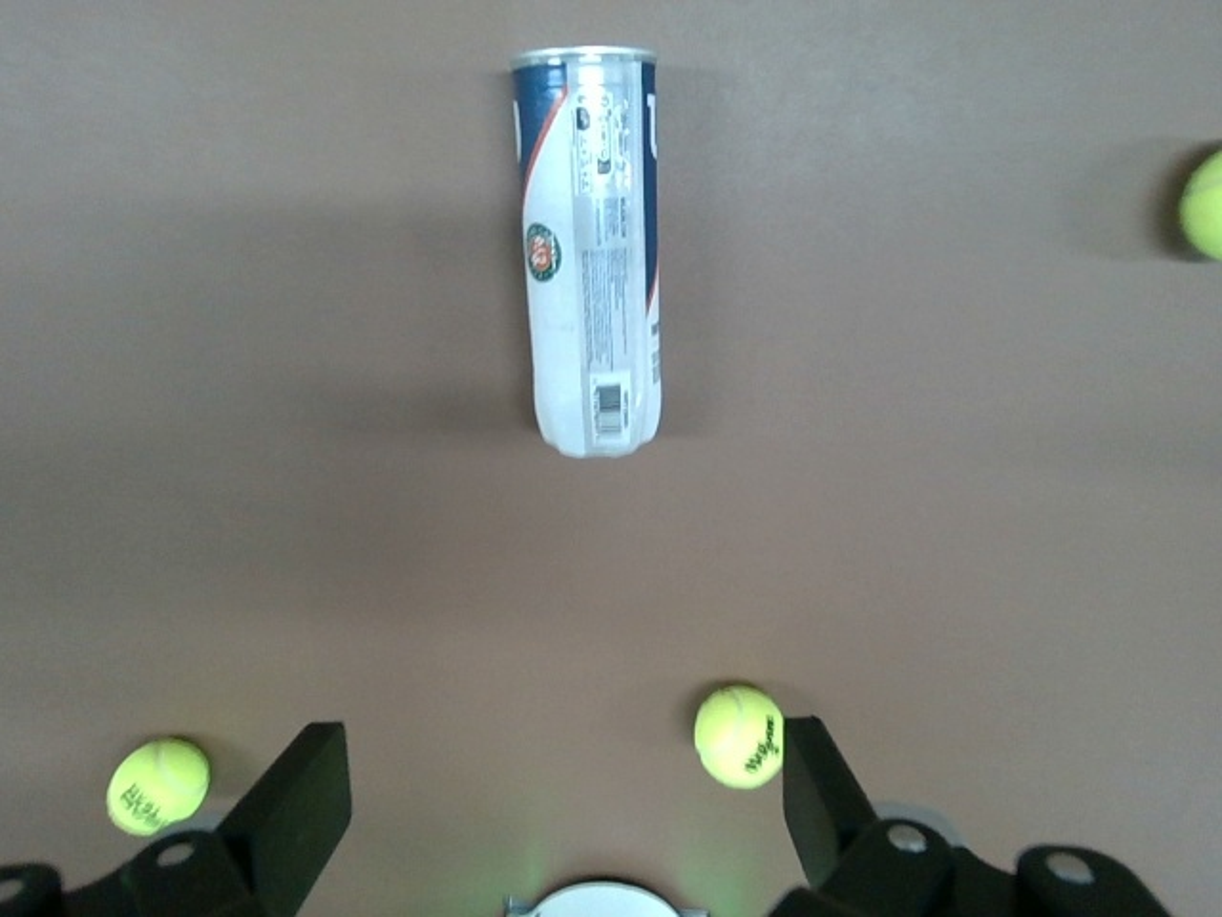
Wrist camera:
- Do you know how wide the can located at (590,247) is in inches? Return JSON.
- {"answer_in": 2.8}
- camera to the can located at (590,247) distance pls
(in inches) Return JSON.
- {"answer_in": 14.8}
